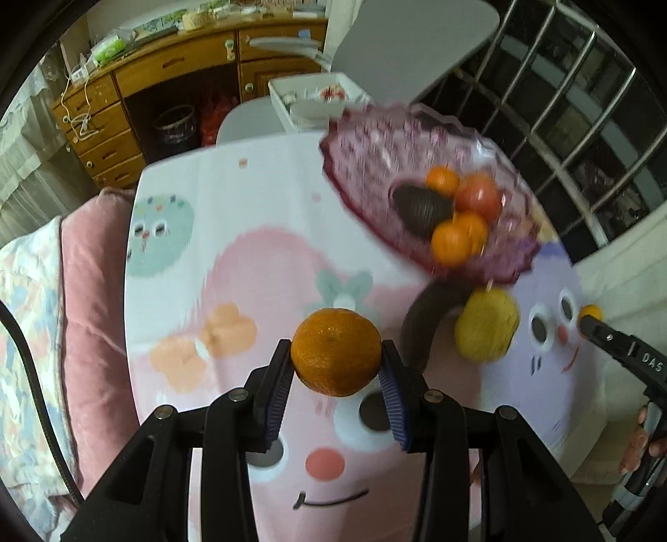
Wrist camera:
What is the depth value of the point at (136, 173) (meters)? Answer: 0.881 m
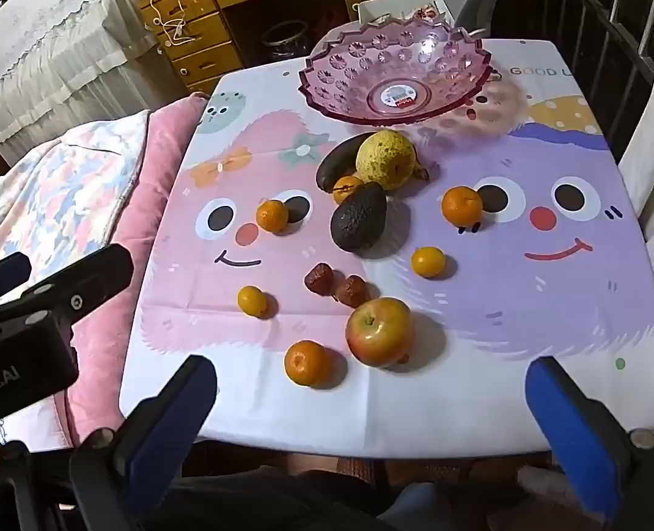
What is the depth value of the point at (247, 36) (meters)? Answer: 1.429 m
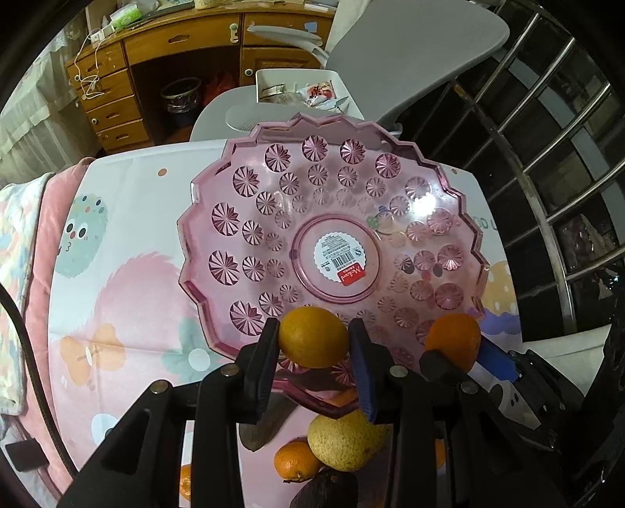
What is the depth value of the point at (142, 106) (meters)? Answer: 0.738 m
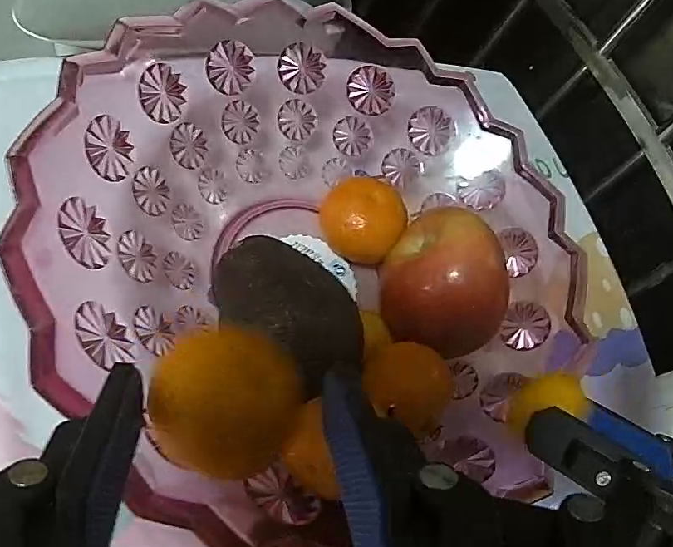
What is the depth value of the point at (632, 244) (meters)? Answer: 0.499 m
